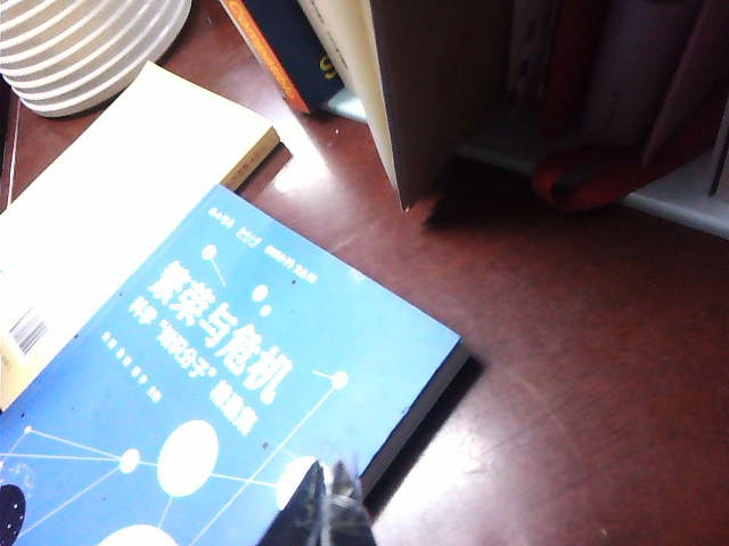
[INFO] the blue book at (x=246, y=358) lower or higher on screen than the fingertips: higher
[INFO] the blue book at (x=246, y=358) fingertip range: 129 mm
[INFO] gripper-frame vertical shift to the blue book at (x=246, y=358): 63 mm down
